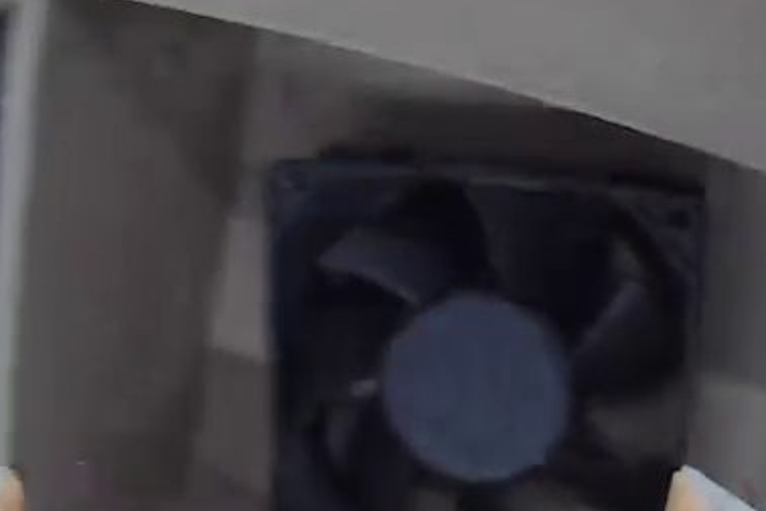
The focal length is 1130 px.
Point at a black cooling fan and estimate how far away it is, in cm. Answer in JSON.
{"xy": [485, 376], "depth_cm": 23.9}
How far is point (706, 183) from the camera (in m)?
0.241
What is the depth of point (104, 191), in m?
0.230
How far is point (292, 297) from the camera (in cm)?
25.4
